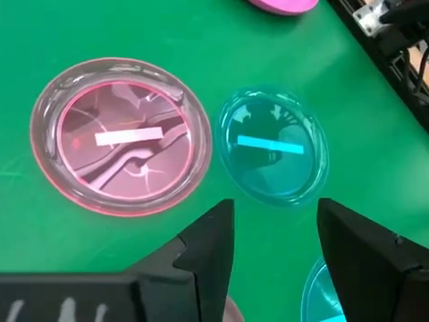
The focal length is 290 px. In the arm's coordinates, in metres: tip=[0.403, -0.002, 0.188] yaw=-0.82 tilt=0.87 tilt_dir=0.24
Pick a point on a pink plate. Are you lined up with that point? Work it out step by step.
Pink plate: at (122, 134)
Where the gripper would land if lowered straight down: (155, 252)
Offset right in the picture ~ -0.044 m
Offset up in the picture ~ 0.105 m
Picture right, in the arm's axes = (cos(yaw), sin(yaw)) = (cos(-0.82), sin(-0.82)) = (0.682, -0.731)
Picture up, in the arm's axes = (-sin(yaw), cos(yaw)) = (0.731, 0.682)
Move = offset right * picture right + offset up * picture up = -0.044 * (0.682, -0.731) + 0.105 * (0.731, 0.682) = (0.047, 0.104) m
Target = tip + move = (0.403, -0.002) + (0.047, 0.104) = (0.450, 0.102) m
Distance to move = sqrt(0.047**2 + 0.104**2) = 0.114 m
Lined up (within 0.02 m)? 0.114 >= 0.02, so no
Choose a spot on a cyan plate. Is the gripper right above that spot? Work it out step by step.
Cyan plate: at (274, 155)
Where the gripper would land if lowered straight down: (155, 252)
Offset right in the picture ~ 0.125 m
Offset up in the picture ~ 0.117 m
Picture right, in the arm's axes = (cos(yaw), sin(yaw)) = (cos(-0.82), sin(-0.82)) = (0.682, -0.731)
Picture up, in the arm's axes = (-sin(yaw), cos(yaw)) = (0.731, 0.682)
Move = offset right * picture right + offset up * picture up = 0.125 * (0.682, -0.731) + 0.117 * (0.731, 0.682) = (0.171, -0.012) m
Target = tip + move = (0.403, -0.002) + (0.171, -0.012) = (0.574, -0.014) m
Distance to move = sqrt(0.171**2 + (-0.012)**2) = 0.171 m
Lined up (within 0.02 m)? 0.171 >= 0.02, so no
